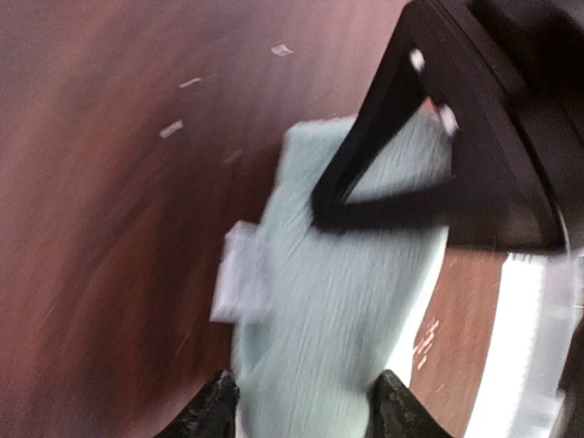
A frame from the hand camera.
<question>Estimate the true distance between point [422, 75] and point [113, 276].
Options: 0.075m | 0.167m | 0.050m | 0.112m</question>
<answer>0.112m</answer>
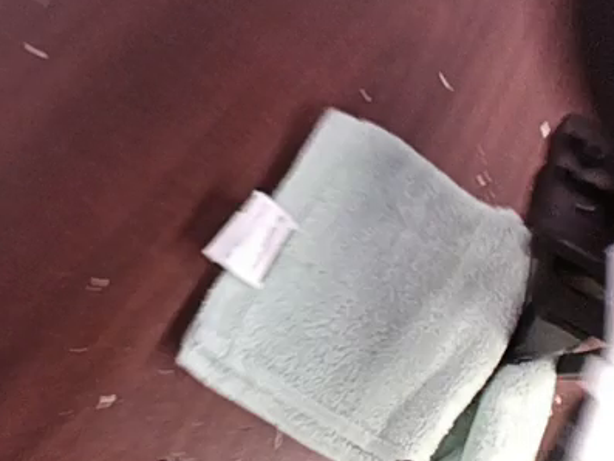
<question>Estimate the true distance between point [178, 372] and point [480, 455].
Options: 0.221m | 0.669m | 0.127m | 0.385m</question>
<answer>0.127m</answer>
